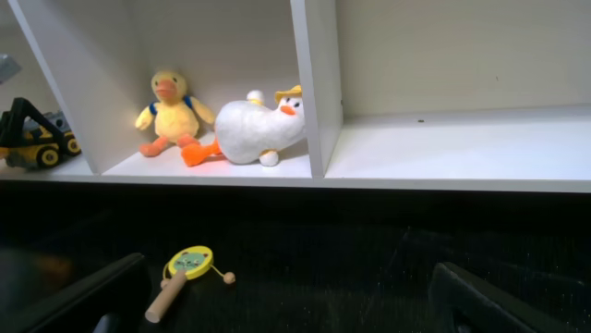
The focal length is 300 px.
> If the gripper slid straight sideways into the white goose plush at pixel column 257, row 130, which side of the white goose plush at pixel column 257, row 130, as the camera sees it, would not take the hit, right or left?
left
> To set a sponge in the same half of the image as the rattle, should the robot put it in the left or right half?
left
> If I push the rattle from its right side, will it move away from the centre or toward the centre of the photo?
away from the centre
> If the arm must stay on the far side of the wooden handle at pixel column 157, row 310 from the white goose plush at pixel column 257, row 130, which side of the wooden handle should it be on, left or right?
left
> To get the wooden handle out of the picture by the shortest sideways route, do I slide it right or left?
left
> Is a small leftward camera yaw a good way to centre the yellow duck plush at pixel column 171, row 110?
yes
